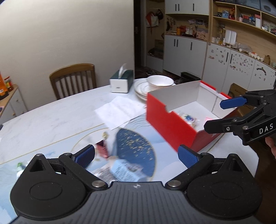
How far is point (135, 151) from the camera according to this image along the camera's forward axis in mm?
353

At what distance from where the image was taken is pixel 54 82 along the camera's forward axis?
1.010 metres

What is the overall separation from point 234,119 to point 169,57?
2637mm

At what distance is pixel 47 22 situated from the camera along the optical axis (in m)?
0.693

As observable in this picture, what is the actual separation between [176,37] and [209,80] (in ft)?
3.336

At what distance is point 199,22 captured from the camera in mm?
1766

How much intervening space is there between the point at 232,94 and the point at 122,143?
1.741 metres

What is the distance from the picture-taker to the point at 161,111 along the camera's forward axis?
1.178ft

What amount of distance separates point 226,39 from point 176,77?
4.410 ft

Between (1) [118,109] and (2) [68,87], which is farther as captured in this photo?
(2) [68,87]

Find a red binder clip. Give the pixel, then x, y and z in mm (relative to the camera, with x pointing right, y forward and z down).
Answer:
(101, 149), at (-87, 308, 89)

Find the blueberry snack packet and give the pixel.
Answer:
[188,119]

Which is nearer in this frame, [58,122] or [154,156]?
[154,156]

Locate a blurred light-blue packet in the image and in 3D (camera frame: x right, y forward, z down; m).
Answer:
[125,169], at (-0.021, 0.243, 0.111)

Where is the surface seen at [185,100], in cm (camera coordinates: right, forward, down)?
(20.9, 51.8, -6.0)

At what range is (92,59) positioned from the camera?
1.153m

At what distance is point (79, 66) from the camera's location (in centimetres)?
104.7

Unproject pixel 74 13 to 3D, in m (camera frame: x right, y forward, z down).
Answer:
(-0.555, 0.788, -0.907)

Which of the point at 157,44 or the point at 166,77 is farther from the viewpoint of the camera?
the point at 157,44

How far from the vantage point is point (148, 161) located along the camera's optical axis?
32.5cm
